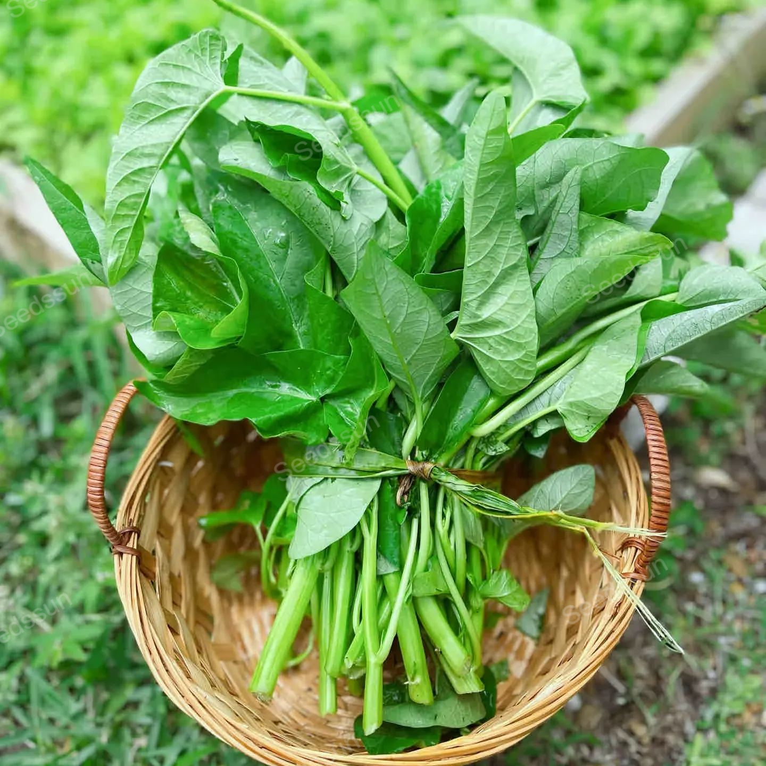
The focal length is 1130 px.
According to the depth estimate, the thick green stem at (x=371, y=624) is 58.1 cm from the camera.
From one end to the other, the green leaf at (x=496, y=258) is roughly 14.5 cm.
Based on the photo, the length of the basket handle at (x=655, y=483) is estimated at 8.9 cm.
